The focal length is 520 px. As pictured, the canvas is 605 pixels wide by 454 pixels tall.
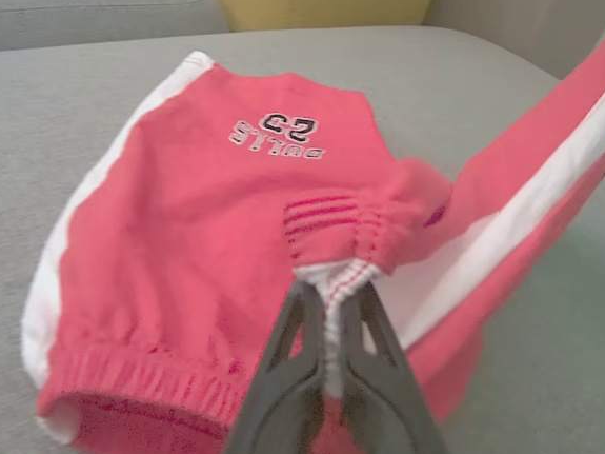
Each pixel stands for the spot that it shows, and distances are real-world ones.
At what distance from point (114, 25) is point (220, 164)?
1.246ft

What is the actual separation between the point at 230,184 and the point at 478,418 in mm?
172

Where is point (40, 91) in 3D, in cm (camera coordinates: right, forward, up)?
(-17.0, 34.4, 8.8)

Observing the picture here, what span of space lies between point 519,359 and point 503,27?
2.093 ft

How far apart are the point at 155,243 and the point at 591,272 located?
0.958 ft

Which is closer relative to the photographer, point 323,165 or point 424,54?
point 323,165

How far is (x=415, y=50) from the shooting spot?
591 millimetres

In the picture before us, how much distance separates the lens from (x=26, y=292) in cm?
22.5

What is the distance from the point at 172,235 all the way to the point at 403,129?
235 millimetres

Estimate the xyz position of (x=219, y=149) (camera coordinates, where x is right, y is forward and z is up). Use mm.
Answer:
(-48, 306, 45)

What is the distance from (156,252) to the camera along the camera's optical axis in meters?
0.23

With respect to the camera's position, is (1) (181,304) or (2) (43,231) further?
(2) (43,231)

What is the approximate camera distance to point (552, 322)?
30.2 centimetres

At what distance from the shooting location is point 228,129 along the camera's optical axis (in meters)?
0.33

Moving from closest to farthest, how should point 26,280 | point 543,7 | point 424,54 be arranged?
point 26,280 < point 424,54 < point 543,7

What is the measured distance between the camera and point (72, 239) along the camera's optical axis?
0.22 metres

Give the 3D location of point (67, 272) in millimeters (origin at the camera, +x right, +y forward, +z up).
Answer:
(-91, 203, -18)

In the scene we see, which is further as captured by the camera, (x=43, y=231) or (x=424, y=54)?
(x=424, y=54)

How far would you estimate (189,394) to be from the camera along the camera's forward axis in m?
0.17

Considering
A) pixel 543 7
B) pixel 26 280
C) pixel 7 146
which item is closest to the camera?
pixel 26 280

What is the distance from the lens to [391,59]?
0.55 metres

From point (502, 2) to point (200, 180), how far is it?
66.4 centimetres

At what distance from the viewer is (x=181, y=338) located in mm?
194
